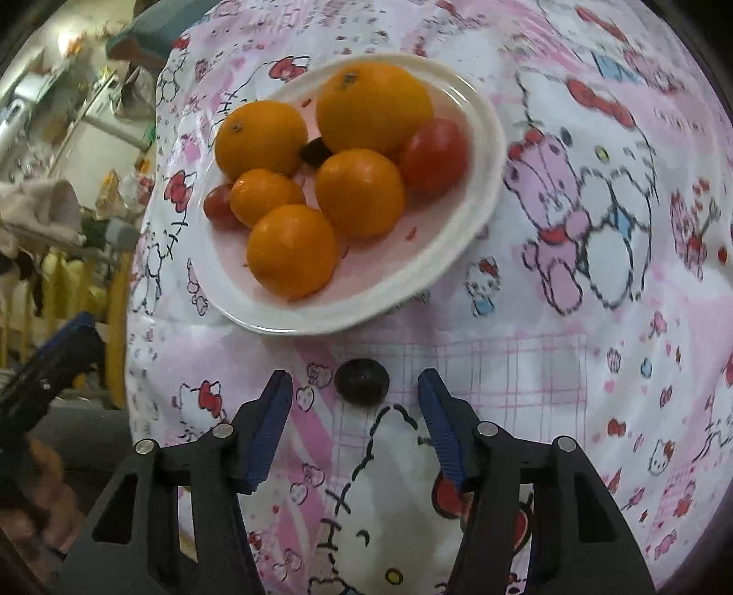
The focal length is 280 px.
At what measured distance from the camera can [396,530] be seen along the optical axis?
0.10 meters

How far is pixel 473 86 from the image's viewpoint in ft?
0.34

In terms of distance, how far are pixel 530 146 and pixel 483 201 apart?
4.5 cm

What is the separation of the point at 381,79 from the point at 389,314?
0.367 feet

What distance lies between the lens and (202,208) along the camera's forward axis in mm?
173

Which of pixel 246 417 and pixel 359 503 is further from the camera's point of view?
pixel 359 503

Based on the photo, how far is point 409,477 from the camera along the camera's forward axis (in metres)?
0.11

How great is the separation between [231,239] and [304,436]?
129 millimetres

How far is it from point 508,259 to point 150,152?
2637 mm

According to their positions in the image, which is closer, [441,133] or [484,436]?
[484,436]

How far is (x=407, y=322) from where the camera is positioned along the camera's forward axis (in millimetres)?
124

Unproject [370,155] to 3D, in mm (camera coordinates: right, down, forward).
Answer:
(6, -64, 110)

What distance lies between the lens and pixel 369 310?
10.3cm

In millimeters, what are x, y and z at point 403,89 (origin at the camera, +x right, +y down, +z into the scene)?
(23, -102, 103)

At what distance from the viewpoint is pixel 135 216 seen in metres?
1.40

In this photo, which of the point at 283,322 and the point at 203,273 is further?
the point at 203,273

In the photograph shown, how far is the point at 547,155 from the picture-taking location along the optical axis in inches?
3.65
